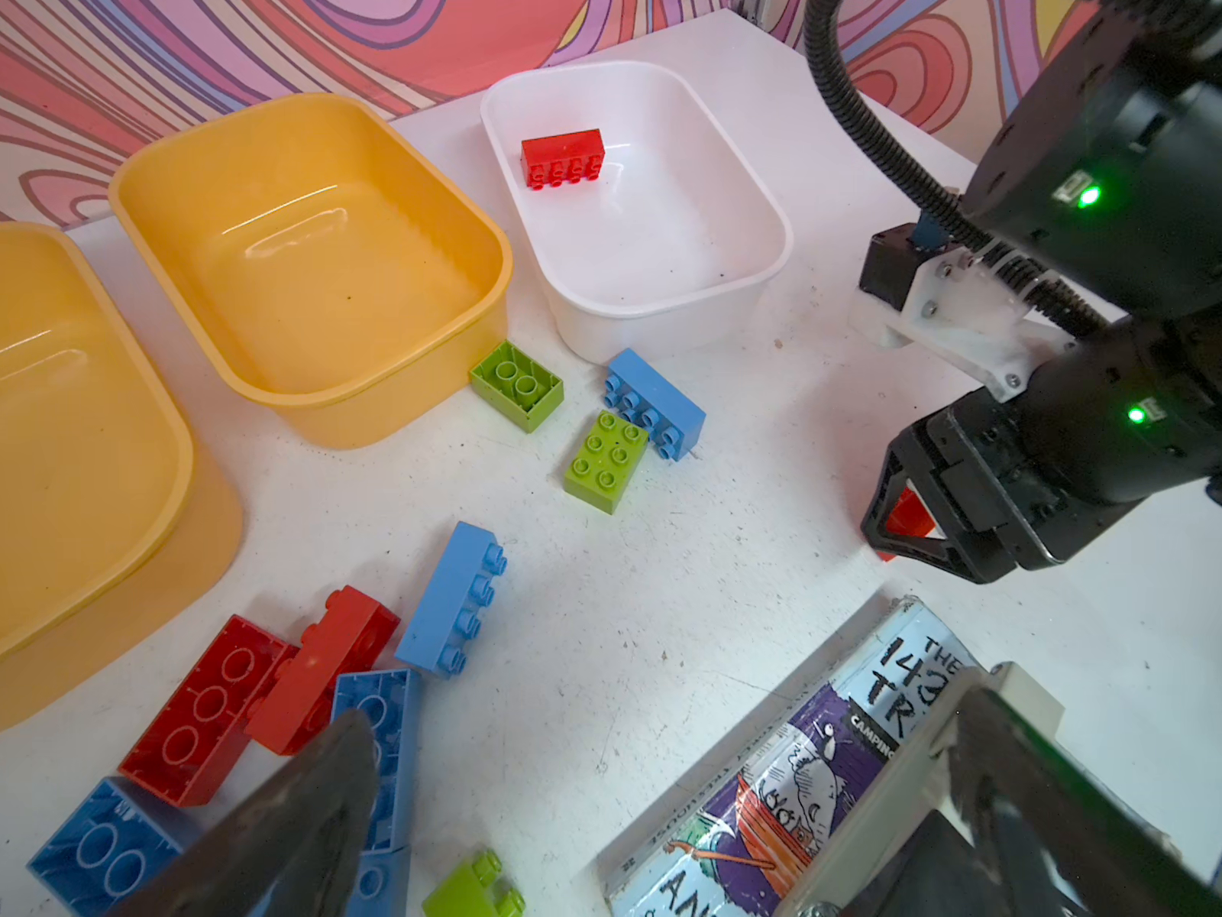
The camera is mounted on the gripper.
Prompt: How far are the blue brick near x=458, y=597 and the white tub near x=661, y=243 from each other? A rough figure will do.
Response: about 29 cm

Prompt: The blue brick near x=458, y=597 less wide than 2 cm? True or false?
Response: false

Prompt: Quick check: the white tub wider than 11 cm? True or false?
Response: true

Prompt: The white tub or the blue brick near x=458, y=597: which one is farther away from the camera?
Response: the white tub

